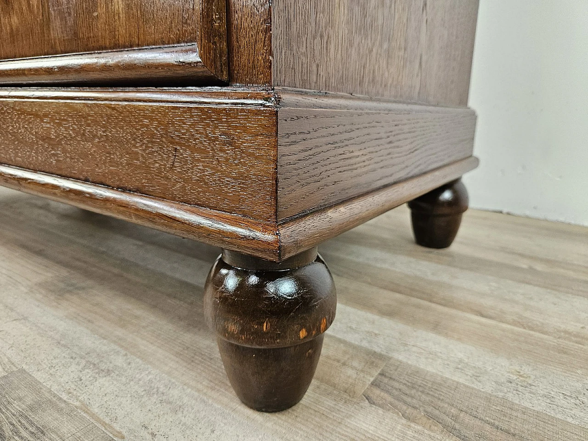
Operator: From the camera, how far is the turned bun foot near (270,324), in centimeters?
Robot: Around 46.4 centimeters.
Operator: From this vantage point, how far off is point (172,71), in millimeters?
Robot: Around 461 millimeters.
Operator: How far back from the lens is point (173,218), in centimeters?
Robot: Around 47.8 centimeters.
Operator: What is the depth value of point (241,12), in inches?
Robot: Around 16.9 inches.
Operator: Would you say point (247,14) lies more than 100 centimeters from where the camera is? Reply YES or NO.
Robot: NO.
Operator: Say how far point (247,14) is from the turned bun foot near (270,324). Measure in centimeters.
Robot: Around 23.1 centimeters.
